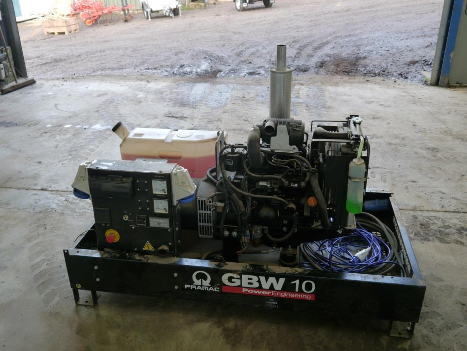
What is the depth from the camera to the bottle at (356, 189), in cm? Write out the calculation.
Edge pixels: (358, 157), (353, 214)
True size across the view ≈ 25.5 cm
Apparent size = √((358 - 353)² + (214 - 157)²) = 57 px
Focal length ≈ 460 px
Distance = focal length × true size / apparent size = 460 × 25.5 / 57 = 205.8 cm
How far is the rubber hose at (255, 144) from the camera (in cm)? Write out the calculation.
Edge pixels: (252, 126), (256, 169)
True size across the view ≈ 20.4 cm
Apparent size = √((256 - 252)² + (169 - 126)²) = 43 px
Distance = focal length × true size / apparent size = 460 × 20.4 / 43 = 218.2 cm
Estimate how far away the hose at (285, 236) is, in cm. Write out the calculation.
Edge pixels: (264, 232), (297, 221)
True size across the view ≈ 17.1 cm
Apparent size = √((297 - 264)² + (232 - 221)²) = 35 px
Distance = focal length × true size / apparent size = 460 × 17.1 / 35 = 224.7 cm
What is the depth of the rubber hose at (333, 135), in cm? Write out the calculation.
Edge pixels: (313, 132), (348, 133)
True size across the view ≈ 16.8 cm
Apparent size = √((348 - 313)² + (133 - 132)²) = 35 px
Distance = focal length × true size / apparent size = 460 × 16.8 / 35 = 220.8 cm
